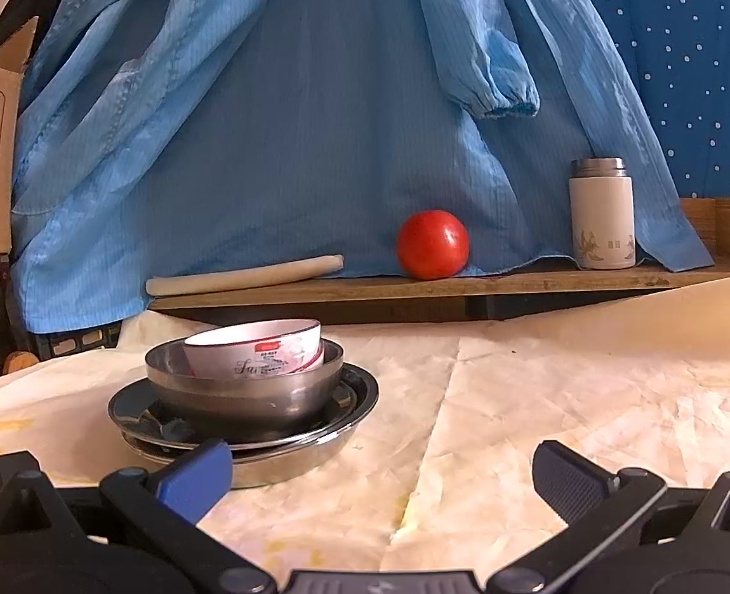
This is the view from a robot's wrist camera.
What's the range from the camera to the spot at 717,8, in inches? 14.0 inches
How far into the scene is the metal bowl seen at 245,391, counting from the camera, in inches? 9.6 inches
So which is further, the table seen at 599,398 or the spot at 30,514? The table seen at 599,398
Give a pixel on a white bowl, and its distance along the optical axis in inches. 255,348, 10.0 inches
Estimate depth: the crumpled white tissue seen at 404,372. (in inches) I can't find the crumpled white tissue in this picture.
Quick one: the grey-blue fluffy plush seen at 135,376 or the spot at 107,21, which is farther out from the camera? I can't answer that: there isn't a grey-blue fluffy plush in the photo.
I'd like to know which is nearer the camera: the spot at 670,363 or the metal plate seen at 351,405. The metal plate seen at 351,405
